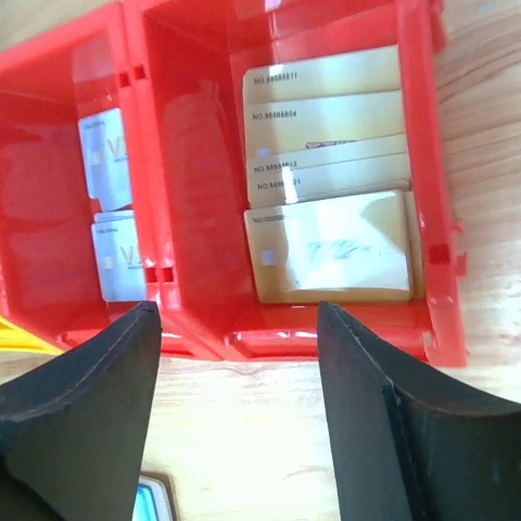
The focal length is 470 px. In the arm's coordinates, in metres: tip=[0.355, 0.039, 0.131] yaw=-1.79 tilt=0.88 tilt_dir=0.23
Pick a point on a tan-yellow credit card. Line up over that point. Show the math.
Tan-yellow credit card: at (352, 73)
Going straight down, the gripper lands at: (324, 271)
Gap right in the picture ≈ 0.013 m
Gap up in the picture ≈ 0.100 m
Picture right, in the arm's axes = (cos(yaw), sin(yaw)) = (cos(-1.79), sin(-1.79)) = (-0.217, -0.976)
Picture up, in the arm's axes = (-sin(yaw), cos(yaw)) = (0.976, -0.217)
Move = gap right × picture right + gap up × picture up = 0.013 × (-0.217, -0.976) + 0.100 × (0.976, -0.217) = (0.095, -0.034) m
Target = tip + move = (0.355, 0.039) + (0.095, -0.034) = (0.450, 0.005) m
Length of the move = √(0.095² + (-0.034)²) = 0.101 m
Lined up before the move (within 0.02 m)? 0.101 ≥ 0.02, so no
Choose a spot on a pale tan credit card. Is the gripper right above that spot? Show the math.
Pale tan credit card: at (288, 125)
Going straight down, the gripper lands at: (324, 271)
Gap right in the picture ≈ -0.021 m
Gap up in the picture ≈ 0.076 m
Picture right, in the arm's axes = (cos(yaw), sin(yaw)) = (cos(-1.79), sin(-1.79)) = (-0.217, -0.976)
Picture up, in the arm's axes = (-sin(yaw), cos(yaw)) = (0.976, -0.217)
Move = gap right × picture right + gap up × picture up = -0.021 × (-0.217, -0.976) + 0.076 × (0.976, -0.217) = (0.079, 0.004) m
Target = tip + move = (0.355, 0.039) + (0.079, 0.004) = (0.434, 0.043) m
Length of the move = √(0.079² + 0.004²) = 0.079 m
Lined up (within 0.02 m)? 0.079 ≥ 0.02, so no
